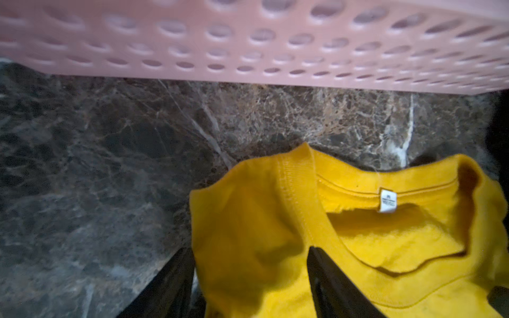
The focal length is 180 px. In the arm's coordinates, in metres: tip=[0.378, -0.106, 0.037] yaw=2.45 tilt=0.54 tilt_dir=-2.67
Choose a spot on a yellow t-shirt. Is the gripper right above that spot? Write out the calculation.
Yellow t-shirt: at (425, 257)
Where the gripper would land: (243, 238)
Offset right in the picture ≈ 0.145 m
Offset up in the picture ≈ -0.025 m
Picture right, in the arm's axes = (cos(yaw), sin(yaw)) = (cos(2.45), sin(2.45)) = (-0.770, 0.638)
Picture up, in the arm's axes = (-sin(yaw), cos(yaw)) = (-0.638, -0.770)
Move = offset right × picture right + offset up × picture up = 0.145 × (-0.770, 0.638) + (-0.025) × (-0.638, -0.770) = (-0.096, 0.112) m
Goal = tip + move = (0.378, -0.106) + (-0.096, 0.112) = (0.282, 0.006) m
Length of the move = √((-0.096)² + 0.112²) = 0.148 m
Lined up (within 0.02 m)? 0.148 ≥ 0.02, so no
